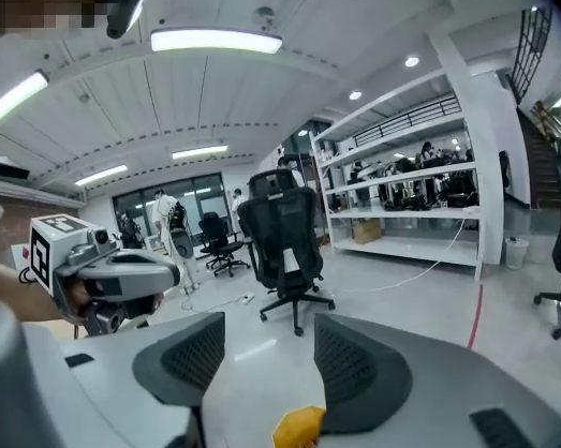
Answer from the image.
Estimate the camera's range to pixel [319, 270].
3.6 ft.
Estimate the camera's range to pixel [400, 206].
5.3 ft.
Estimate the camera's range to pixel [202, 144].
10.7 ft.
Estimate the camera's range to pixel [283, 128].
11.5 ft.
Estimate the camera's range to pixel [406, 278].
4.4 ft.
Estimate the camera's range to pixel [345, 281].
5.3 ft.
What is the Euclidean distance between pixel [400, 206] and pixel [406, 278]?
2.6 ft.
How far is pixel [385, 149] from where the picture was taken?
5.8 ft.
